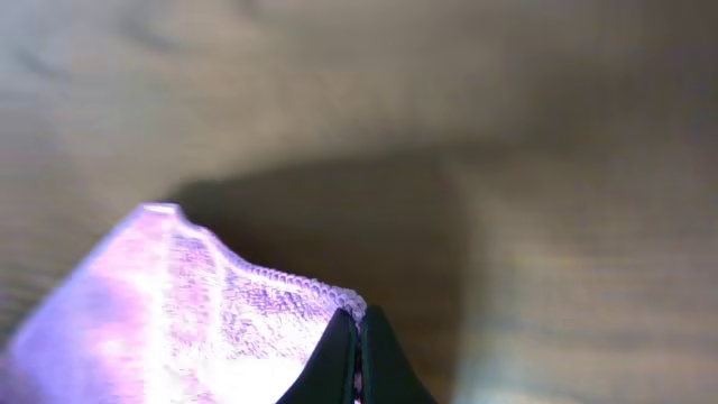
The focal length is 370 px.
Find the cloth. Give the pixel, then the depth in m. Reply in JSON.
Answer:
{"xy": [202, 326], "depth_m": 0.198}

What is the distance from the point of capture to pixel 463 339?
0.17 meters

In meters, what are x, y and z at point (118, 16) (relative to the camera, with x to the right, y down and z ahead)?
(-0.171, -0.132, 0.259)

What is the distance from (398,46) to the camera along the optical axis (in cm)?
19.2

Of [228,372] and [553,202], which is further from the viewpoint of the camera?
[228,372]

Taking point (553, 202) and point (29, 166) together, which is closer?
point (553, 202)

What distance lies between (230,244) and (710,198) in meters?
0.23

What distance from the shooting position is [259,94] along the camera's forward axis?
217 mm

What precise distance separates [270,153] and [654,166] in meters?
0.19

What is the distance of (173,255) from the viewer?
207mm

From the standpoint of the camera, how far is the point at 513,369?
16.6 cm

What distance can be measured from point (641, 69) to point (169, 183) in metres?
0.26

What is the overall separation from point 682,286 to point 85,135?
0.36m

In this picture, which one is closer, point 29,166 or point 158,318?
point 158,318

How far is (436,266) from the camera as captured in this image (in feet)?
0.59

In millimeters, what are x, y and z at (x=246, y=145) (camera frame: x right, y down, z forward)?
(-66, -33, 218)

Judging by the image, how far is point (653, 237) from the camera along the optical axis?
0.501 ft

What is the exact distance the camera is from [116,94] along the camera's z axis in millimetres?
254
